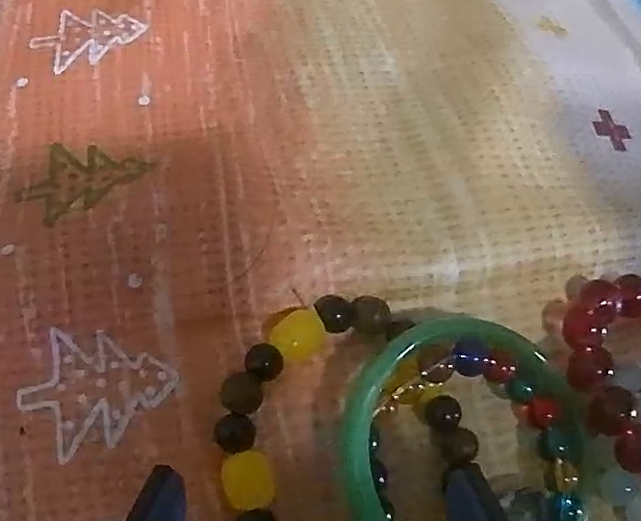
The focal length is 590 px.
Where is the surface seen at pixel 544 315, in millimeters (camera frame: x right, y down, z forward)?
(66, 15, 164)

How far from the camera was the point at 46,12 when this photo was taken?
0.651ft

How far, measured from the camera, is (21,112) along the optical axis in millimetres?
173

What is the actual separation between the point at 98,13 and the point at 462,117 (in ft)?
0.459

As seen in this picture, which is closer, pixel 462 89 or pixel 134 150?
pixel 134 150

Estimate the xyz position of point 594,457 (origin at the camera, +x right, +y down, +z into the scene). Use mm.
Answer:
(76, 52, 143)

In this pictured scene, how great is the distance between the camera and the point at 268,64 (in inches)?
7.84

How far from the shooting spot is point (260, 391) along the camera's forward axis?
14.1 centimetres

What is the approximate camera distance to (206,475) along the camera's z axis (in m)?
0.131

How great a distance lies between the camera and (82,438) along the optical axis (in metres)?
0.129

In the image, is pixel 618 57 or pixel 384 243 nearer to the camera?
pixel 384 243

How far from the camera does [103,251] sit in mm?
153

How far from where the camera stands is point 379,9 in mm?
225

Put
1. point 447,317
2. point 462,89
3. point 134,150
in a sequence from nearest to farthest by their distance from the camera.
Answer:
1. point 447,317
2. point 134,150
3. point 462,89

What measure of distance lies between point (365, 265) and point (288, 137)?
5.0 centimetres

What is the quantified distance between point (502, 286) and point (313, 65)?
101 millimetres

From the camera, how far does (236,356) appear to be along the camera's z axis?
0.481 ft

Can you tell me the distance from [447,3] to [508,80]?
0.165 ft

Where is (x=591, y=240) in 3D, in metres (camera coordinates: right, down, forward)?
(0.087, -0.008, 0.178)

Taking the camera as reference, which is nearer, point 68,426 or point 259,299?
point 68,426

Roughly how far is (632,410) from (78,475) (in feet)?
0.474

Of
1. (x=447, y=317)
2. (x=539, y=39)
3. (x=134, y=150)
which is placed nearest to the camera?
(x=447, y=317)

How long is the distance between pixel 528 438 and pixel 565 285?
5.0 centimetres
